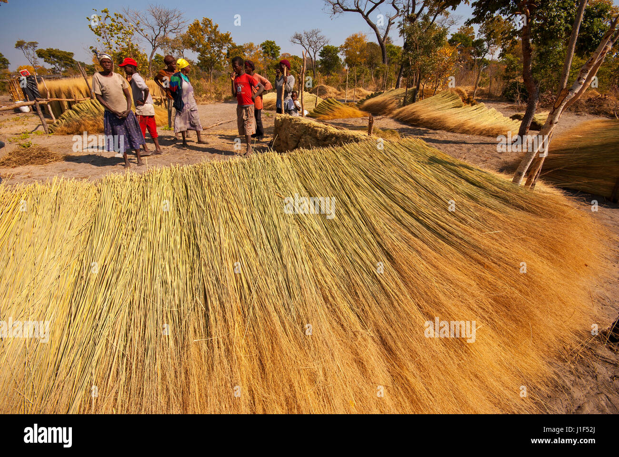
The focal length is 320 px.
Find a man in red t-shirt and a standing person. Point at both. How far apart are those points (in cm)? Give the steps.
Man in red t-shirt: pixel (245, 100), depth ≈ 495.4 cm
Standing person: pixel (117, 111), depth ≈ 437.9 cm
Offset across the image ≈ 168.6 cm
Depth offset = 495.4 - 437.9 = 57.5 cm
Total distance = √(offset across the image² + depth offset²) = √(168.6² + 57.5²) = 178.1 cm
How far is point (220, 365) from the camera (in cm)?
194.8
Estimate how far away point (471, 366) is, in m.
2.078
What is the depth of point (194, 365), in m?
1.929
